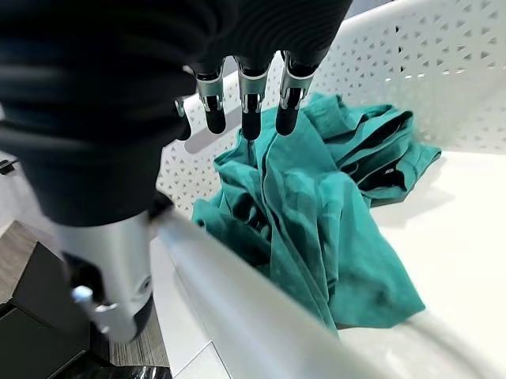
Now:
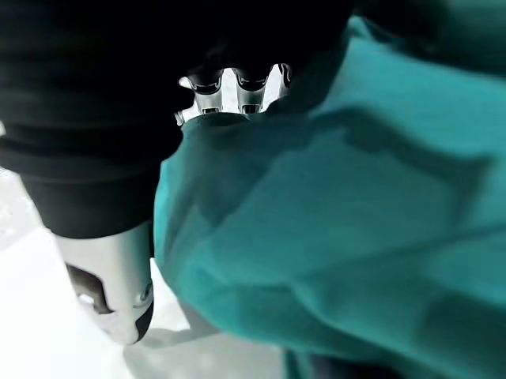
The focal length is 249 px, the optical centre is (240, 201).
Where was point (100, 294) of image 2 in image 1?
on the gripper
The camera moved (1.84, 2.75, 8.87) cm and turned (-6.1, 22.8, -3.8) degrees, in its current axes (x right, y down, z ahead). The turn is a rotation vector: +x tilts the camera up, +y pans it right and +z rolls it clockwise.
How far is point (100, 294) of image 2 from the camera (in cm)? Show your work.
Match in image 1: it moves with the camera, so can't triangulate
Estimated depth ≈ 7.5 cm
